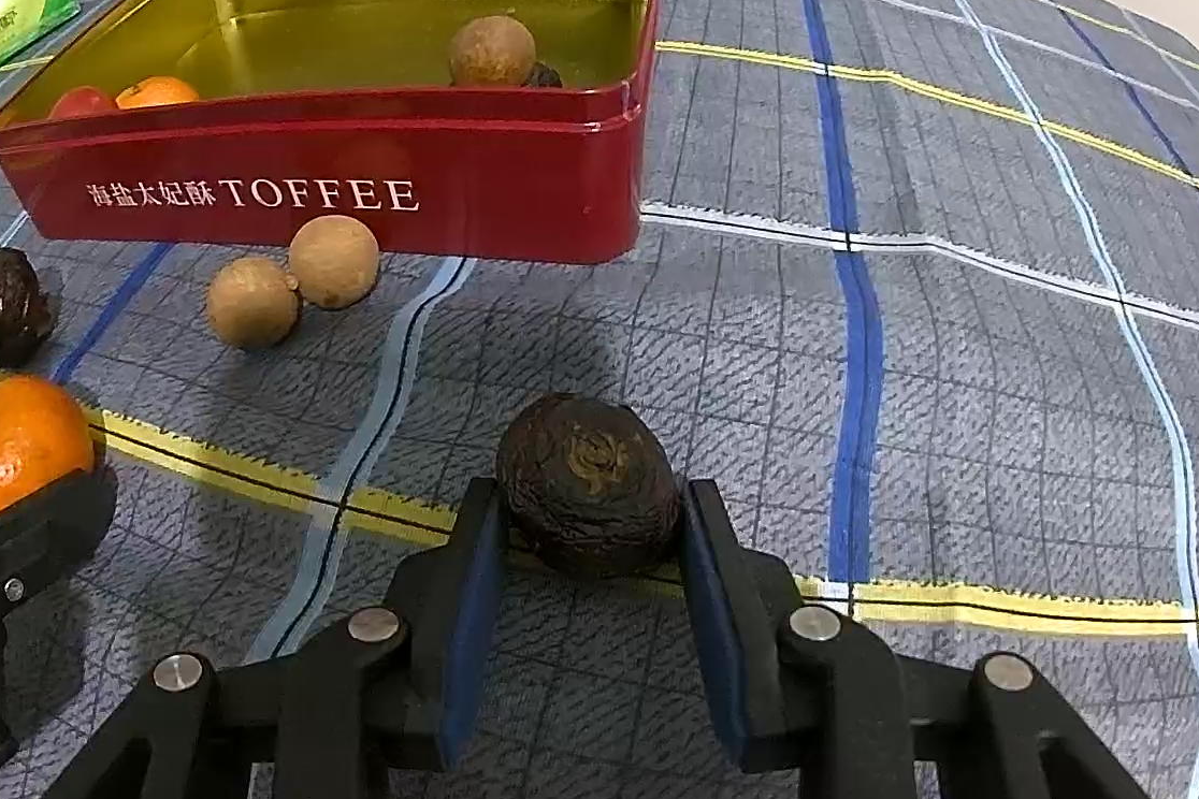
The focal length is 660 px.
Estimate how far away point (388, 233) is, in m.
0.173
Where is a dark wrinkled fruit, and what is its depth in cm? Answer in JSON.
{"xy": [584, 477], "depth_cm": 11.1}
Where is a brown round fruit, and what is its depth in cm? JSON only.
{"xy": [334, 255], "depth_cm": 15.0}
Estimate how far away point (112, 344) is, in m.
0.157
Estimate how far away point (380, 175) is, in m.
0.158
